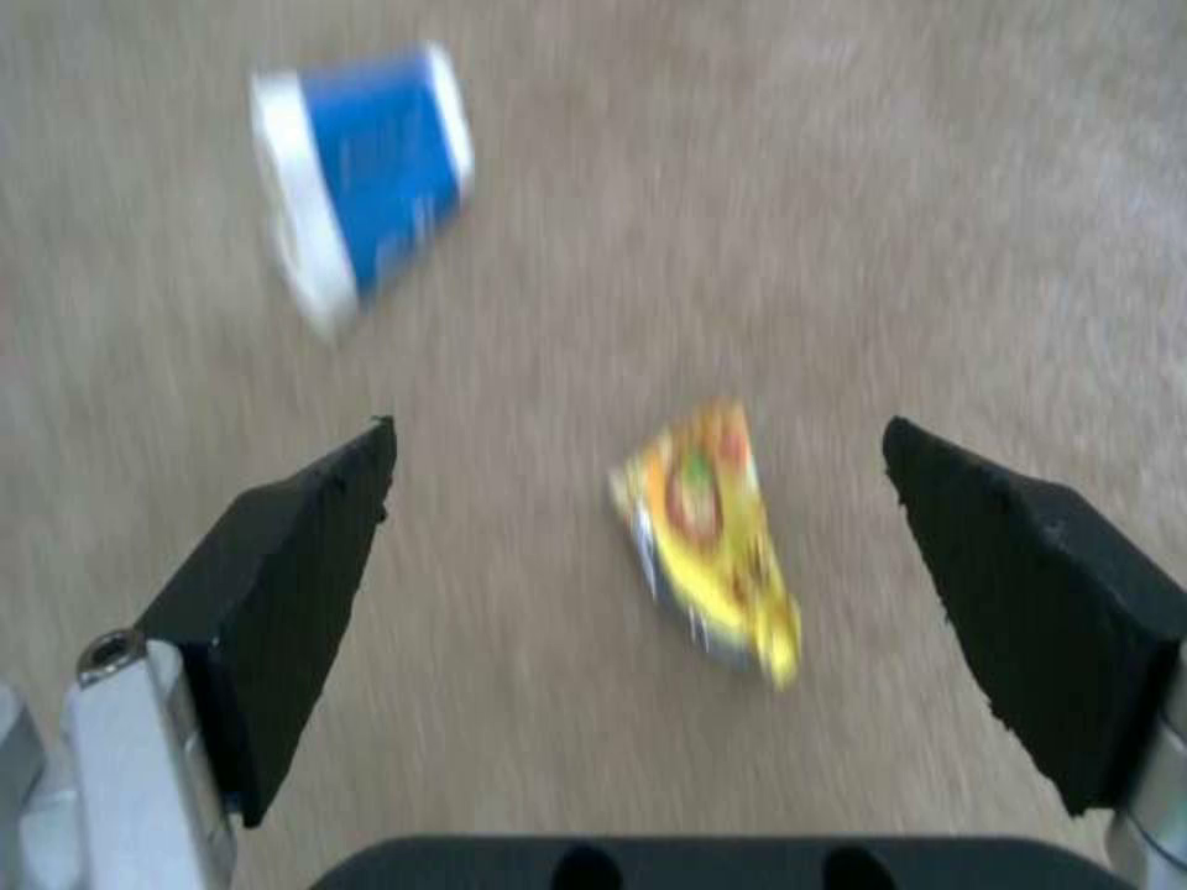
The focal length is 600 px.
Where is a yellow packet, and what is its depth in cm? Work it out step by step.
Pixel: (686, 496)
Edges: (646, 574), (770, 540)
Size in pixels = sqrt((770 - 646)^2 + (574 - 540)^2) = 129 px
Real size: about 6.1 cm
Distance = focal length * real size / size in pixels = 600 * 6.1 / 129 = 28.4 cm
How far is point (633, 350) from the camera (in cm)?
35.4
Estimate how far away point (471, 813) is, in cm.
27.1
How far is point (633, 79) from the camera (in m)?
0.43
